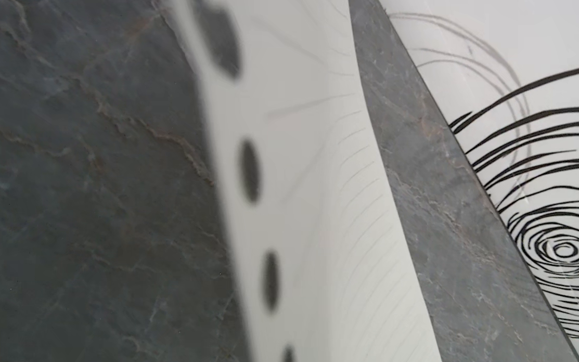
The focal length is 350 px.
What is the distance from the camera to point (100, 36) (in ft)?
0.397

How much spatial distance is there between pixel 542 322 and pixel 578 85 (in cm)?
19.7

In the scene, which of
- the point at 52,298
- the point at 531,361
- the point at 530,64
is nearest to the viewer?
the point at 52,298

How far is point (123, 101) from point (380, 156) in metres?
0.125

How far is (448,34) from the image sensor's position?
231mm

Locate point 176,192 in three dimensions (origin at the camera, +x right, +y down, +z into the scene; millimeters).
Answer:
(-39, 4, 129)

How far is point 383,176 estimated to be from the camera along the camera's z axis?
190 mm

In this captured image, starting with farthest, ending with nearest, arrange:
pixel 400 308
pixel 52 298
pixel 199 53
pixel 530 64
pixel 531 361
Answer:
pixel 531 361, pixel 530 64, pixel 400 308, pixel 199 53, pixel 52 298

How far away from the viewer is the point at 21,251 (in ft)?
0.344

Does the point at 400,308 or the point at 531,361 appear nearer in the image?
the point at 400,308

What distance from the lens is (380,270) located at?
18.1 centimetres

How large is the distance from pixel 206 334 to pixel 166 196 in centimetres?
4.8

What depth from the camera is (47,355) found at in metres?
0.105

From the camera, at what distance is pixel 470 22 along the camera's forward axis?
219mm

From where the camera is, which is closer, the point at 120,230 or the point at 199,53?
the point at 120,230

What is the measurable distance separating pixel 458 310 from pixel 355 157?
124 mm

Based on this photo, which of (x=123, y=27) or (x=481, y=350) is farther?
(x=481, y=350)

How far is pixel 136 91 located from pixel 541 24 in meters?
0.229

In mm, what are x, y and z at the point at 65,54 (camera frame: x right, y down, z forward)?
(-67, -36, 115)

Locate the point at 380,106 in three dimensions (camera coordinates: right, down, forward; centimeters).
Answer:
(5.3, -4.0, 19.5)

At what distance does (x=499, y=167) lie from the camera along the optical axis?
0.906 ft

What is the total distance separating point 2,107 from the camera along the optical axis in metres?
0.106

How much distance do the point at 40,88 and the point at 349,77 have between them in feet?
0.424
